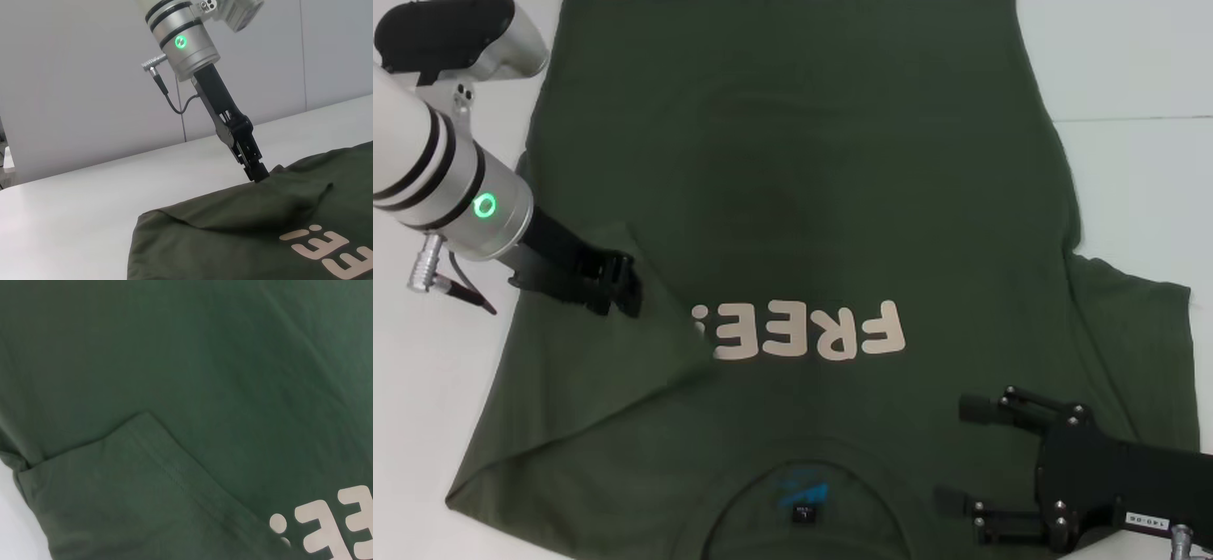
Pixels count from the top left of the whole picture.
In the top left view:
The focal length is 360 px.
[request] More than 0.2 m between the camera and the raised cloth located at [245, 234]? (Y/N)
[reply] Y
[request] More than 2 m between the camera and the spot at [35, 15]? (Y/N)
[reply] N
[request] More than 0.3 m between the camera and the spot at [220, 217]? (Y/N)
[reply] Y
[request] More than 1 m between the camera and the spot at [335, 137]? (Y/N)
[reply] N
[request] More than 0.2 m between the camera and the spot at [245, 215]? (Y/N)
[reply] Y
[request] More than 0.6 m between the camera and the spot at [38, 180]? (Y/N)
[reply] Y
